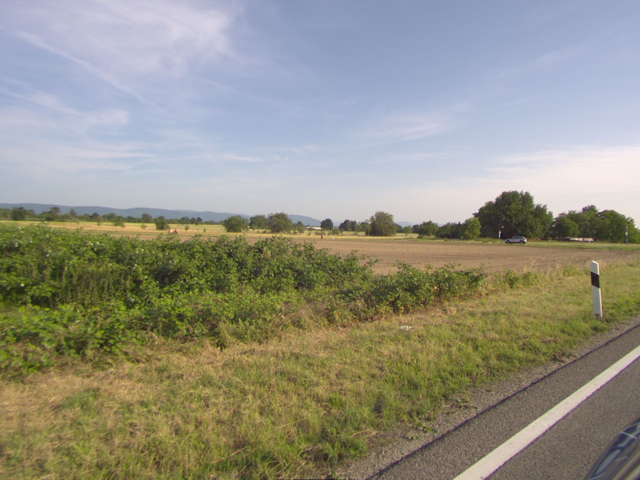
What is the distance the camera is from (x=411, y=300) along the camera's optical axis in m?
10.2

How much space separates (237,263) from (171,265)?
194cm

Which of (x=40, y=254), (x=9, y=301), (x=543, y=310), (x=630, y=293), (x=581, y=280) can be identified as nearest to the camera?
(x=543, y=310)

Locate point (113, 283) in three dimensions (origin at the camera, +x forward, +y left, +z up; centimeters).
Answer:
(1089, 570, -116)

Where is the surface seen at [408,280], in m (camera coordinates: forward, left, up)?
(10.73, -2.38, -1.05)

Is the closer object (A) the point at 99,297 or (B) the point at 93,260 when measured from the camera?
(A) the point at 99,297

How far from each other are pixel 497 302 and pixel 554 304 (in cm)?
114

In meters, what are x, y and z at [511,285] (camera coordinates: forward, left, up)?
(13.76, -6.55, -1.50)

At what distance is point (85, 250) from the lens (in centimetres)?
1387

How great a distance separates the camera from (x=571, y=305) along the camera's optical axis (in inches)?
344

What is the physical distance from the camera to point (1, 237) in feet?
44.5

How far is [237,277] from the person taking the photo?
12.3 metres

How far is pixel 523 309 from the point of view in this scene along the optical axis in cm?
840

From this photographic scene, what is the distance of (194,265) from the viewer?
12.2 meters

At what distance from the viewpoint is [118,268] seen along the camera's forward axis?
1072 centimetres

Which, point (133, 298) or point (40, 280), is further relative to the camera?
point (40, 280)

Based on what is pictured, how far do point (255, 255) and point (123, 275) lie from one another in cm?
474

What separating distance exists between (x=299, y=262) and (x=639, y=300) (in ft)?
29.3

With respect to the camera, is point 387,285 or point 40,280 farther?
point 40,280

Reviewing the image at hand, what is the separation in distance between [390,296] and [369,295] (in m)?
0.57

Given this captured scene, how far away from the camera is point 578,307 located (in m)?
8.60

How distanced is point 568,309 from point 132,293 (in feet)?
35.3

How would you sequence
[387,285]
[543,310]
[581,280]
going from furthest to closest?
[581,280] > [387,285] > [543,310]
